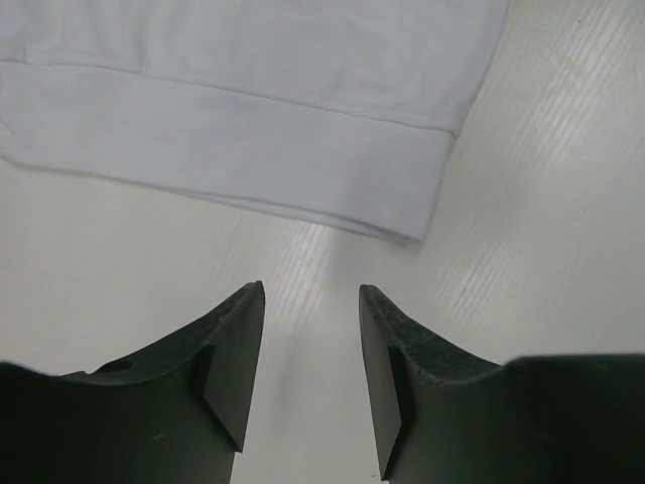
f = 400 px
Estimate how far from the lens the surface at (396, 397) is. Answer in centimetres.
8.0 centimetres
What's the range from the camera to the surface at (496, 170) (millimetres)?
227 millimetres
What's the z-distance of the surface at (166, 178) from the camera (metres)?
0.256 metres
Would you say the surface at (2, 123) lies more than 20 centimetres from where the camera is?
Yes
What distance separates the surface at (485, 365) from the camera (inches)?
3.0 inches
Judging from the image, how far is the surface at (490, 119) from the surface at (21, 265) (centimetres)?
33.0 centimetres
